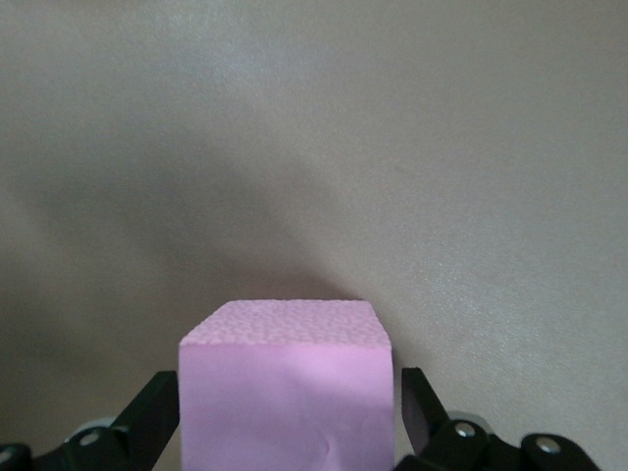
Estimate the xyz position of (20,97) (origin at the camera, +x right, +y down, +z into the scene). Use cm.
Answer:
(-12.9, -6.1, 16.4)

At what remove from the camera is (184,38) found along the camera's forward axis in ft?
0.53

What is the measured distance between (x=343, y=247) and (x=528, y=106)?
98 millimetres

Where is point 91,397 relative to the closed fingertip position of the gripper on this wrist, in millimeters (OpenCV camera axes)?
(-87, 11, 0)

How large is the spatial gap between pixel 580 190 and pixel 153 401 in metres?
0.18

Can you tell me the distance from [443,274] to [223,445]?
0.347ft

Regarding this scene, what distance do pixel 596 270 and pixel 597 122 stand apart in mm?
62

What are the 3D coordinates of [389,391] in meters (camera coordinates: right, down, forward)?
(0.020, 0.043, 0.106)

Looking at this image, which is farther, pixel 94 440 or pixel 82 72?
pixel 82 72

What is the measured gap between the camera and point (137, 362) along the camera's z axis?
0.16 m

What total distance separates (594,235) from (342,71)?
0.416 ft

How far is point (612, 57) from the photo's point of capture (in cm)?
15.7

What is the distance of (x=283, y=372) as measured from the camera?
106mm

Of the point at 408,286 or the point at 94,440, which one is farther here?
the point at 408,286

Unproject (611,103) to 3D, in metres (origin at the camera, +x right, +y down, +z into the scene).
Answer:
(0.124, -0.056, 0.158)

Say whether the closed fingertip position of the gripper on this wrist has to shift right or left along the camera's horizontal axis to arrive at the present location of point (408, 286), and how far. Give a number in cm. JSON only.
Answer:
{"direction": "right", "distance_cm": 5.0}

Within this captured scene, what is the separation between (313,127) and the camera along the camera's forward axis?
0.527 ft

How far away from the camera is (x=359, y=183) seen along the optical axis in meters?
0.16

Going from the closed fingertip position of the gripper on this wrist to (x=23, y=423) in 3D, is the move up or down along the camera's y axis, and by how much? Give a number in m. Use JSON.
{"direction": "down", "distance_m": 0.022}

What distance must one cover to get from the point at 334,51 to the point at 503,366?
0.15 metres

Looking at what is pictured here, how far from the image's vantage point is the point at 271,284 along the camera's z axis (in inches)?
6.38

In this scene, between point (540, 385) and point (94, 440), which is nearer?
point (94, 440)

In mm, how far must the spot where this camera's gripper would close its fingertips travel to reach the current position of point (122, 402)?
75

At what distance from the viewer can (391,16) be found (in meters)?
0.16

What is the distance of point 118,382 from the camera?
0.16m
